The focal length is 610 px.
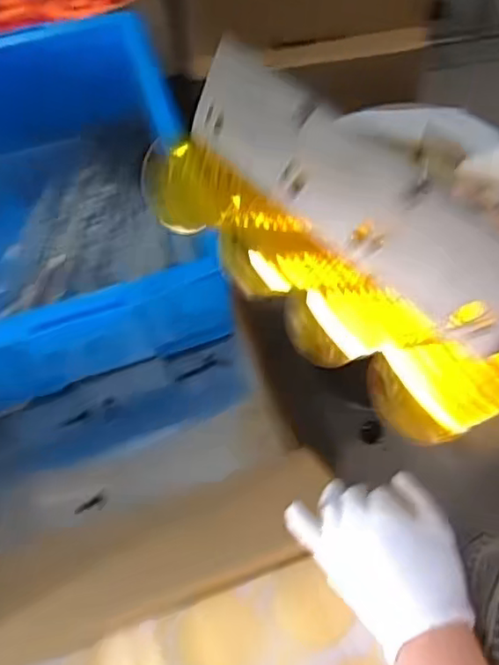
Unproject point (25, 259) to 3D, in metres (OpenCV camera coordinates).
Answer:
(-0.268, -0.084, 0.771)

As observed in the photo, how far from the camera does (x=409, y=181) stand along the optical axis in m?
0.323

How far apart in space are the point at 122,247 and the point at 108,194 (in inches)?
3.18

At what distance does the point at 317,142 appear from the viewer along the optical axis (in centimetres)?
35.5

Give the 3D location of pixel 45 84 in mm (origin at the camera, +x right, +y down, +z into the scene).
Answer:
(-251, -306, 807)

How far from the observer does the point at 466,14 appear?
1859 millimetres

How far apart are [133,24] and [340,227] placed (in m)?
0.575

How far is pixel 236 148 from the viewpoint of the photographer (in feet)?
1.279

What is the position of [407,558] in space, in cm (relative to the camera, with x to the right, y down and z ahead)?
(10.4, 14.8, 38.2)

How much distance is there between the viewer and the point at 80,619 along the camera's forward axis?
44.8cm

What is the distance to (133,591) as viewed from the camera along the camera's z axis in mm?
461

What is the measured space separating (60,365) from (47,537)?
0.181 meters

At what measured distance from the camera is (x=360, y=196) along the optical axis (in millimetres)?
343

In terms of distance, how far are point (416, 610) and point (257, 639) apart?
149 mm

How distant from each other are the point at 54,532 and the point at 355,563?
272 millimetres

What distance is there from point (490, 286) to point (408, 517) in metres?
0.195

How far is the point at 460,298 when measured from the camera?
30.7cm

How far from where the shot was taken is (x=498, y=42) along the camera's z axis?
194.5 cm
